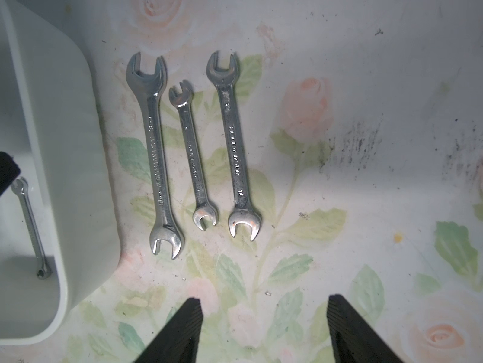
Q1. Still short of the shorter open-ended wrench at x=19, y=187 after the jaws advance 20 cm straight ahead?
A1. No

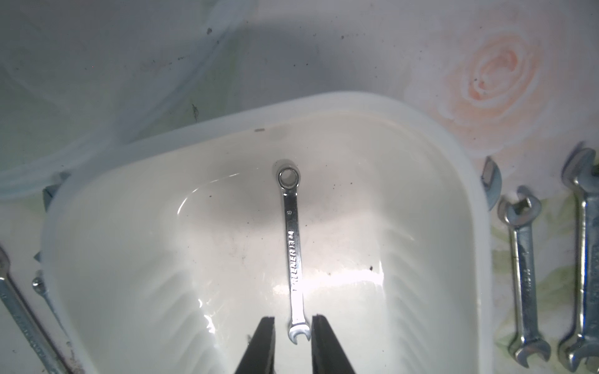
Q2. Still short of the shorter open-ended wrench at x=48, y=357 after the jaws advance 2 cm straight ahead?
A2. Yes

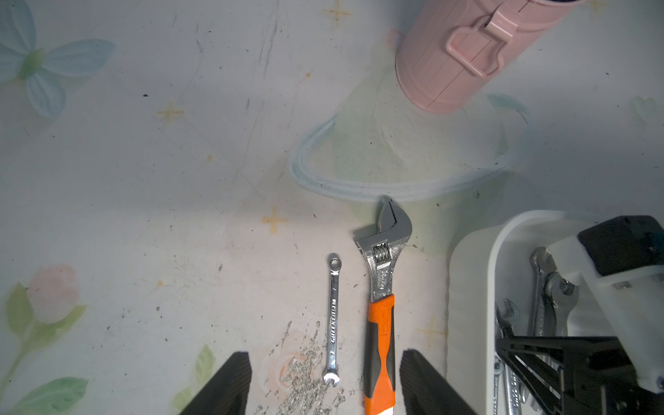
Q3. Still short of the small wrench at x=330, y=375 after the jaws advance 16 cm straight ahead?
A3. No

